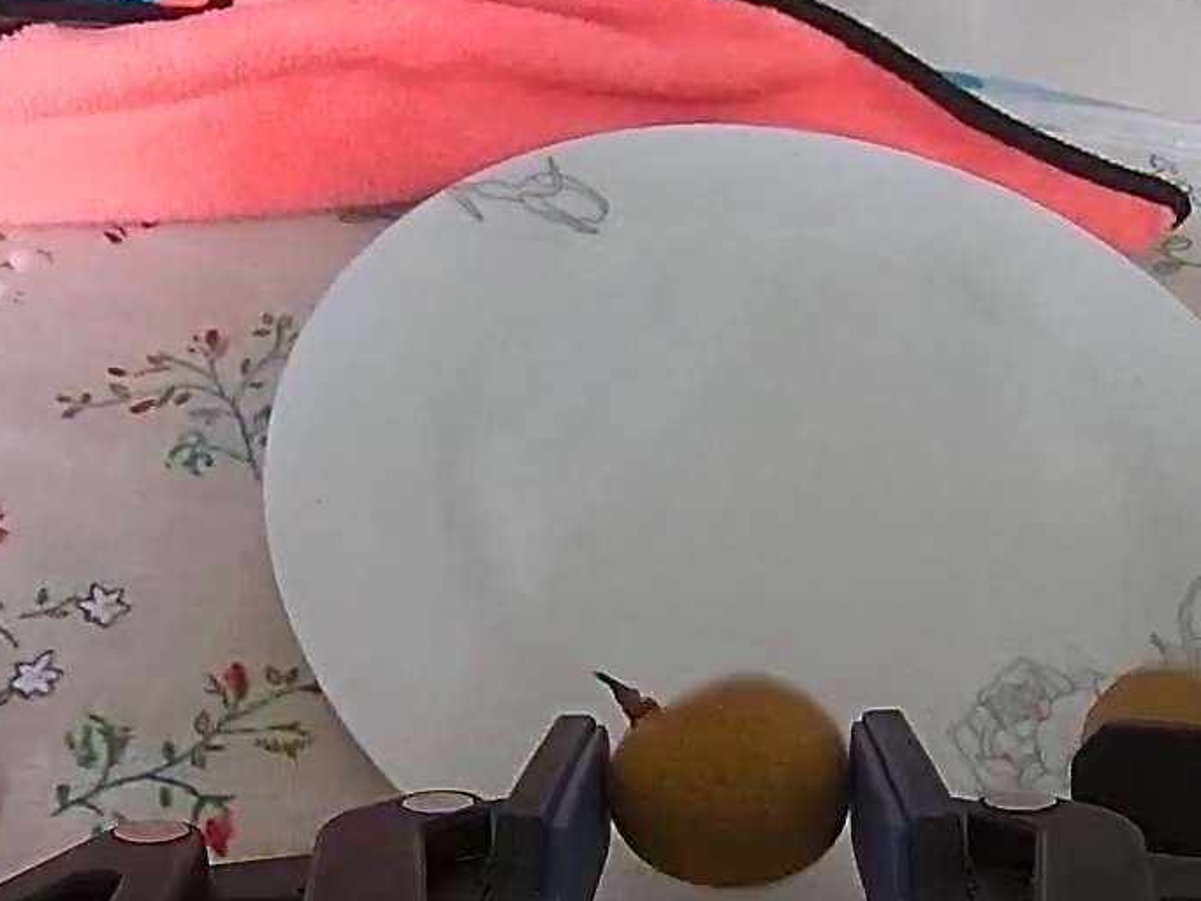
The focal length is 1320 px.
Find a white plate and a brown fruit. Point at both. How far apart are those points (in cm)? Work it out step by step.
White plate: pixel (672, 409), depth ≈ 25.5 cm
Brown fruit: pixel (732, 782), depth ≈ 13.7 cm
Gap across the image ≈ 4.3 cm
Depth gap = 25.5 - 13.7 = 11.8 cm
Straight-line distance = √(gap across the image² + depth gap²) = √(4.3² + 11.8²) = 12.6 cm
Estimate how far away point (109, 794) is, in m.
0.180
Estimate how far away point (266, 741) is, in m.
0.193
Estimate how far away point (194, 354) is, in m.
0.250
